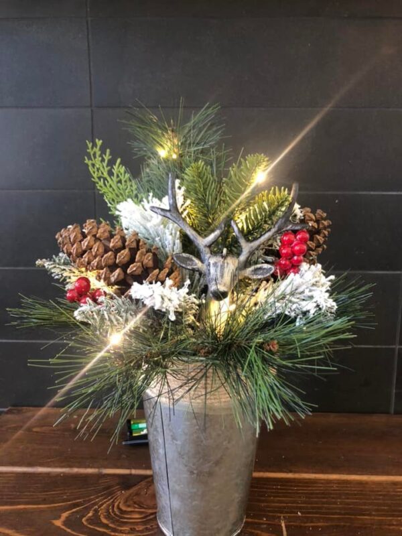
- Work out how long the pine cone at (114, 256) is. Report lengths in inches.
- I'd put the pine cone at (114, 256) at 5.2 inches.
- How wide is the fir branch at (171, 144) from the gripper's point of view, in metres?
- It measures about 0.118 metres.
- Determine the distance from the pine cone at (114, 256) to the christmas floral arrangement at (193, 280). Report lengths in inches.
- Roughly 3.7 inches in a straight line.
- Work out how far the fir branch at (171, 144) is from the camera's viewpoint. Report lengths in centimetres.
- About 84.3 centimetres from the camera.
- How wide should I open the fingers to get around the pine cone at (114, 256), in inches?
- Looks like 2.2 inches.
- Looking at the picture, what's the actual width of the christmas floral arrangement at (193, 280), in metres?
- 0.341 metres wide.
